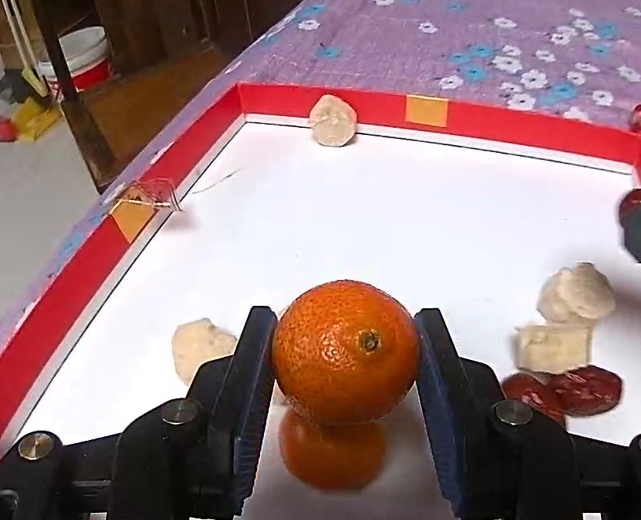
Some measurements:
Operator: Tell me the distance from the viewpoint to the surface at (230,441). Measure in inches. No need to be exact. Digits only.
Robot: 3
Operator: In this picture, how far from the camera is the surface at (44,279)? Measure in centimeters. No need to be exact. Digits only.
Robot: 22
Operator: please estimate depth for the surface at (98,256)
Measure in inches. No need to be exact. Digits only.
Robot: 8
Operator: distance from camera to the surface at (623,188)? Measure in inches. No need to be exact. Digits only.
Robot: 9
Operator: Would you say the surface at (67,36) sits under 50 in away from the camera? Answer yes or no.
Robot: No
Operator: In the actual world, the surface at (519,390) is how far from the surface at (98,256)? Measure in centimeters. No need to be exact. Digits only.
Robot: 19
